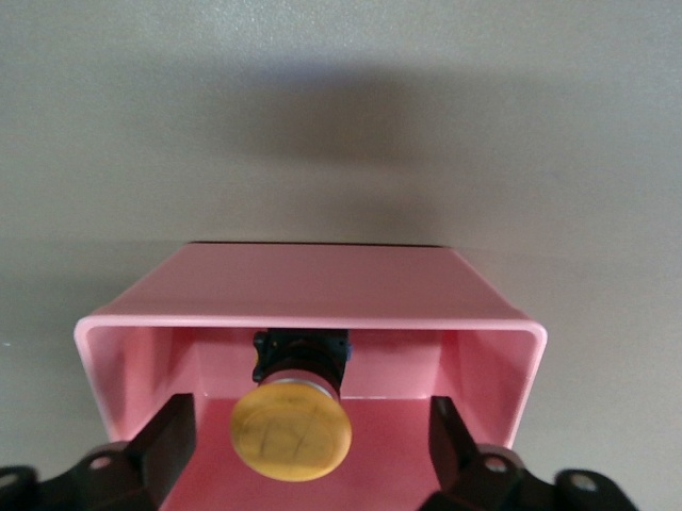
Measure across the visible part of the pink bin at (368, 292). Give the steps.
Actual span: about 14.1 cm
Opposite edges: (88, 376), (533, 376)
Span in the image = 533 - 88 = 445 px
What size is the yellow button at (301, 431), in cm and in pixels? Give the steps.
Actual span: about 3.7 cm
Opposite edges: (231, 431), (351, 431)
Span in the image = 351 - 231 = 120 px
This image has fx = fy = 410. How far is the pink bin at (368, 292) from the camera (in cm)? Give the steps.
Distance from the camera = focal length * actual span / span in the image = 410 * 14.1 / 445 = 13.0 cm
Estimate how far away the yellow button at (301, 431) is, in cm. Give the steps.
Distance from the camera = focal length * actual span / span in the image = 410 * 3.7 / 120 = 12.6 cm
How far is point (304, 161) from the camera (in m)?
0.172
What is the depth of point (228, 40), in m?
0.151
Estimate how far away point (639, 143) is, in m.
0.174
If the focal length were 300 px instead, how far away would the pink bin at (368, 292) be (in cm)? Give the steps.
Distance from the camera = focal length * actual span / span in the image = 300 * 14.1 / 445 = 9.5 cm
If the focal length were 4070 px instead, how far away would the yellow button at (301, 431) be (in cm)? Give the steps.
Distance from the camera = focal length * actual span / span in the image = 4070 * 3.7 / 120 = 125.5 cm
